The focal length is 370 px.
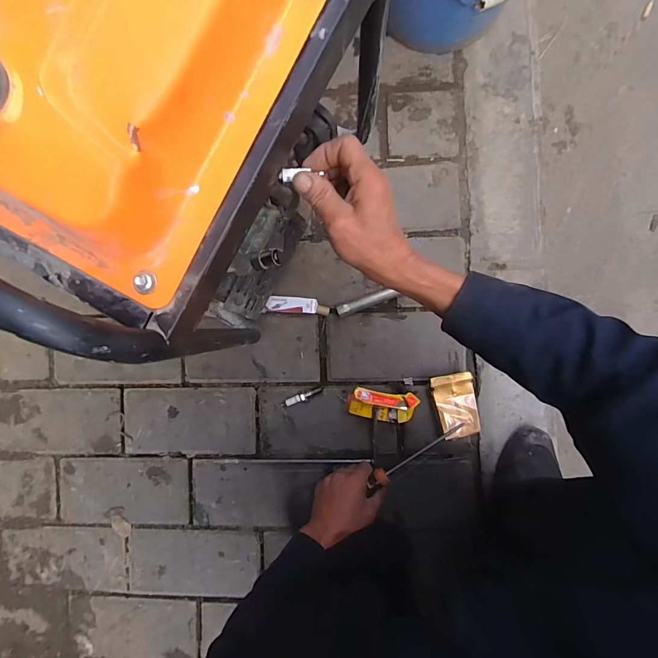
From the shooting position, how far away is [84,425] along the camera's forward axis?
68.0cm

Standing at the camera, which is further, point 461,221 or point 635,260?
point 635,260

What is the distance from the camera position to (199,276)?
27.2 cm

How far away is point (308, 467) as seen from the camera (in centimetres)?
65.0

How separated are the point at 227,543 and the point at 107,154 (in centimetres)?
66.7

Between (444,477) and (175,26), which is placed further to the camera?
(444,477)

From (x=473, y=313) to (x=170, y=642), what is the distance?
0.794 metres

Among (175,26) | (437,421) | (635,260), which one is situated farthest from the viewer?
(635,260)

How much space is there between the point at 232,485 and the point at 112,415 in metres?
0.254

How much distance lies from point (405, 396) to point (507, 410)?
0.611 feet

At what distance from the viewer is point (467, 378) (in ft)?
1.990

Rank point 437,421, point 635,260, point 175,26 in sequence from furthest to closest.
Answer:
1. point 635,260
2. point 437,421
3. point 175,26

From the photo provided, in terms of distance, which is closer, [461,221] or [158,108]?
[158,108]

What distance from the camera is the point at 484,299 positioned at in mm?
325

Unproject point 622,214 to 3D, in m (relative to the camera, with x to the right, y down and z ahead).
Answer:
(0.624, -0.244, 0.791)

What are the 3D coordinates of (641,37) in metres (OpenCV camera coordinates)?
(0.683, -0.638, 0.813)

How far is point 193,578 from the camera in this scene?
2.217 feet

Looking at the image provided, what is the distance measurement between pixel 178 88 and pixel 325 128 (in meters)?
0.196

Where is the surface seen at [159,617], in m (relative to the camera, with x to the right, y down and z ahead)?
(-0.309, 0.527, 0.679)

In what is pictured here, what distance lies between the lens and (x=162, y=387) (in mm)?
671

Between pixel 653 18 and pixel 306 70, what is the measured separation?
1022 mm

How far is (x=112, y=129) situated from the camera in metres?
0.219

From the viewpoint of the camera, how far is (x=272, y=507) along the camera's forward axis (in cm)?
65.6
